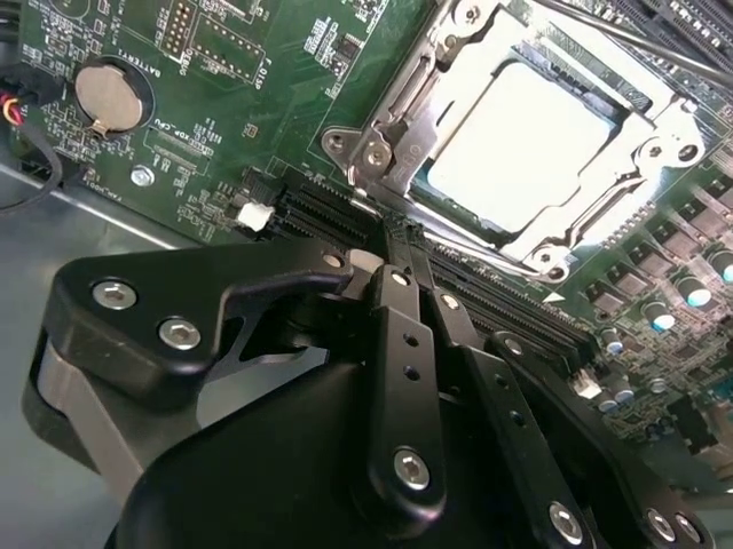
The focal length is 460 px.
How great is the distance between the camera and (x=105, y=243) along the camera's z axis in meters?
0.154

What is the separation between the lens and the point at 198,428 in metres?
0.068

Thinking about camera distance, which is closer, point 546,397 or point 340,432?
point 340,432

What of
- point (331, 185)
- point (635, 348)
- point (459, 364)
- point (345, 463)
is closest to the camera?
point (345, 463)

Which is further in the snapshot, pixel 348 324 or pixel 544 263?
pixel 544 263

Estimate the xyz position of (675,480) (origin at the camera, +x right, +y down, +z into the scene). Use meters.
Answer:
(0.143, 0.096, 0.207)

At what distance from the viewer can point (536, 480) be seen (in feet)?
0.229

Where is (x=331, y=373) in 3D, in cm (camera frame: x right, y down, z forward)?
(-0.6, 1.9, 8.4)

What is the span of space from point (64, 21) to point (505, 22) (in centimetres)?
12.4

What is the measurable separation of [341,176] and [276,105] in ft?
0.099

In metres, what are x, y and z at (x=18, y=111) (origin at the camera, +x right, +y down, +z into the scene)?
(-0.098, -0.046, 0.127)

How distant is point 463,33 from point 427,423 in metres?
0.100

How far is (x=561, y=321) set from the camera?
7.20 inches

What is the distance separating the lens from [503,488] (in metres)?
0.070

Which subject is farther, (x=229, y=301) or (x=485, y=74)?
(x=485, y=74)

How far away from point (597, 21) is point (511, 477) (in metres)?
0.116

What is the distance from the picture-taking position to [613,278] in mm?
164

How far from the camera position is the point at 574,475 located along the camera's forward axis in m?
0.093

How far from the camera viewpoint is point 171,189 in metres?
0.160

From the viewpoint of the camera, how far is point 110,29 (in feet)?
0.426

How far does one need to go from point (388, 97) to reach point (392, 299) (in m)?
0.061

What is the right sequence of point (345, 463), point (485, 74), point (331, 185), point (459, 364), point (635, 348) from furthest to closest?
1. point (635, 348)
2. point (331, 185)
3. point (485, 74)
4. point (459, 364)
5. point (345, 463)

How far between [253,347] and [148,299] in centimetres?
3.4
